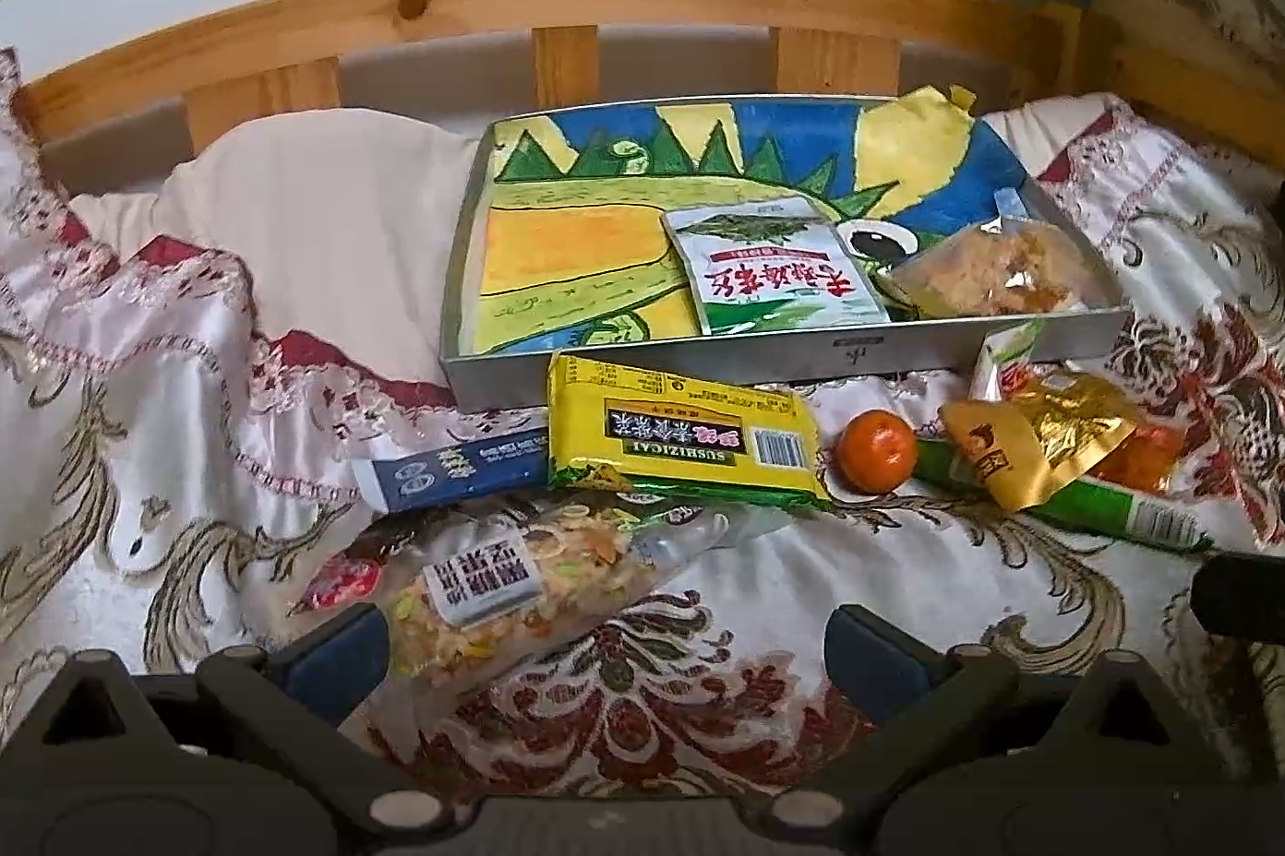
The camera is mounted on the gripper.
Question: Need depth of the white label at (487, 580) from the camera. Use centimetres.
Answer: 19.5

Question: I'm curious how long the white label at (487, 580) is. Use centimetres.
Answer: 3.3

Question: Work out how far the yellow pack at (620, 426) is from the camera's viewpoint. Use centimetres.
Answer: 23.4

